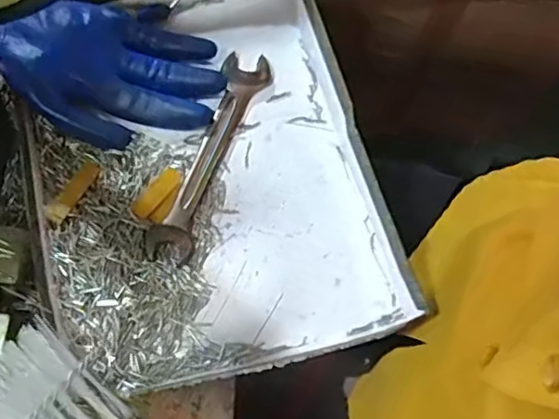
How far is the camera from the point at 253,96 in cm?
47.1

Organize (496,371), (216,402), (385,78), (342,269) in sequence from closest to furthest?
(496,371) < (216,402) < (342,269) < (385,78)

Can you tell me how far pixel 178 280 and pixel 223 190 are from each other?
2.95 inches

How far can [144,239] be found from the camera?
16.26 inches

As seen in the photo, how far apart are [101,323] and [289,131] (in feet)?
0.656

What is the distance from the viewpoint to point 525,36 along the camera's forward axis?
3.348 feet

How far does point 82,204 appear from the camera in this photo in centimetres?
41.4

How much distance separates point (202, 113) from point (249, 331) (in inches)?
6.30

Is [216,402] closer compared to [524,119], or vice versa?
[216,402]

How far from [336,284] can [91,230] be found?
17.5 cm

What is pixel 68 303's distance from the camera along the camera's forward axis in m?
0.386

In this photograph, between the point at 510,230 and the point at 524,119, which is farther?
the point at 524,119

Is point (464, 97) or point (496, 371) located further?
point (464, 97)

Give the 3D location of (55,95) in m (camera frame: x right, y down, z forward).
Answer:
(-0.155, -0.080, 0.404)

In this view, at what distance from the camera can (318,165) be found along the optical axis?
466 mm

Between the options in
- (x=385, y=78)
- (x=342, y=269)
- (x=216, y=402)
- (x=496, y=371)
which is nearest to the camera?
(x=496, y=371)

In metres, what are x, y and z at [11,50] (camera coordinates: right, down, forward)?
(-0.184, -0.110, 0.396)

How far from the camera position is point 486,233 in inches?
17.14

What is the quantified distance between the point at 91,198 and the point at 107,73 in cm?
9.2

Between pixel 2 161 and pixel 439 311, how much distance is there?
32.5 centimetres

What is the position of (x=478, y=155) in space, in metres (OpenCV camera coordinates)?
(0.362, -0.100, 1.219)

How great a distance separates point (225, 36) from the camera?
481 millimetres

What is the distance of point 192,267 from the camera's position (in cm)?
41.7
